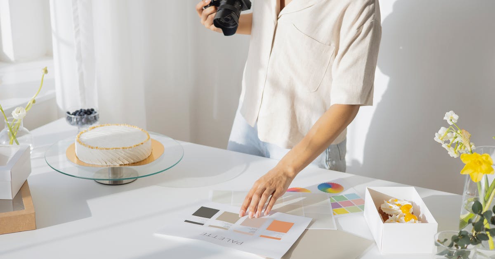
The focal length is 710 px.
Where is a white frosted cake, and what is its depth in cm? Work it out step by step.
Position in the image: (113, 145)
Edge pixels: (76, 146), (151, 143)
Apparent size = sqrt((151 - 76)**2 + (146 - 143)**2) = 75 px
Real size ~ 19.0 cm
Depth = focal length * real size / apparent size = 710 * 19.0 / 75 = 179.9 cm
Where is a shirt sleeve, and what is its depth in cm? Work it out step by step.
Position in the image: (356, 65)
Edge pixels: (346, 103), (368, 21)
Apparent size = sqrt((368 - 346)**2 + (103 - 21)**2) = 85 px
Real size ~ 20.9 cm
Depth = focal length * real size / apparent size = 710 * 20.9 / 85 = 174.6 cm
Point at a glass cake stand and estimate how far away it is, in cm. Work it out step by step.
Position in the image: (116, 172)
Edge pixels: (48, 165), (181, 159)
Apparent size = sqrt((181 - 48)**2 + (165 - 159)**2) = 133 px
Real size ~ 34.0 cm
Depth = focal length * real size / apparent size = 710 * 34.0 / 133 = 181.5 cm
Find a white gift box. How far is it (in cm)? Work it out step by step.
Position in the image: (400, 231)
Edge pixels: (366, 190), (432, 252)
Apparent size = sqrt((432 - 366)**2 + (252 - 190)**2) = 91 px
Real size ~ 20.0 cm
Depth = focal length * real size / apparent size = 710 * 20.0 / 91 = 156.0 cm
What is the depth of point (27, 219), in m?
1.62
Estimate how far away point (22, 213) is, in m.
1.62
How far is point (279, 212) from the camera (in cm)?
172.9
